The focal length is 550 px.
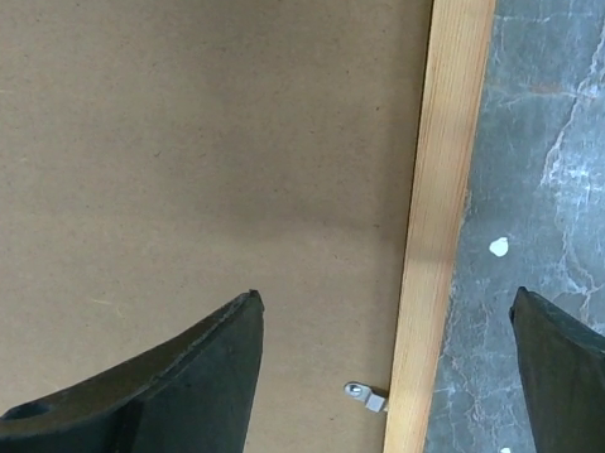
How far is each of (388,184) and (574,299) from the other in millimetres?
77

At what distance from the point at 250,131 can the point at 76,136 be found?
0.192 feet

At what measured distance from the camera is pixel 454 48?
0.148 metres

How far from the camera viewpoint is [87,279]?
0.721 feet

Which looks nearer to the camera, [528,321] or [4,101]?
[528,321]

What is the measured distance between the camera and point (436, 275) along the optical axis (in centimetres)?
18.1

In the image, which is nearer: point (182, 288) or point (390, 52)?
point (390, 52)

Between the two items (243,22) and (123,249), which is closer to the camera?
(243,22)

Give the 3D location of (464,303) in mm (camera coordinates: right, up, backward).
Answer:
(58, -28, -189)

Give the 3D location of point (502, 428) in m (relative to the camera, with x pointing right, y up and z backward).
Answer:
(0.081, -0.083, -0.211)

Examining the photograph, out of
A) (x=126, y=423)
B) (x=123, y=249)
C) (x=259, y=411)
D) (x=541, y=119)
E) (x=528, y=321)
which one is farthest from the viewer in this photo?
(x=259, y=411)

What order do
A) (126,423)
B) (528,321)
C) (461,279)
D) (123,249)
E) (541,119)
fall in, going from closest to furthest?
1. (126,423)
2. (528,321)
3. (541,119)
4. (461,279)
5. (123,249)

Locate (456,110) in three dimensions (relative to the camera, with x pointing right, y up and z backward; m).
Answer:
(0.045, 0.034, -0.155)

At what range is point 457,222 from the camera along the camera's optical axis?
0.564 ft

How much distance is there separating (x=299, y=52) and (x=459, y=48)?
0.152 feet

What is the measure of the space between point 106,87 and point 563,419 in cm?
16.0

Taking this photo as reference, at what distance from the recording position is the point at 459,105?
0.508 feet

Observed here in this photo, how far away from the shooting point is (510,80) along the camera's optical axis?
0.152 metres

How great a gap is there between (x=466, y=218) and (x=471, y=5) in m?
0.066

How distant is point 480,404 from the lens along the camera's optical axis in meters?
0.208

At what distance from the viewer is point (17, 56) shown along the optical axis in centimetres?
18.4

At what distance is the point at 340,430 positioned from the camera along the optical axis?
0.751 ft

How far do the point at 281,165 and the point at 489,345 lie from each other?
3.93 inches
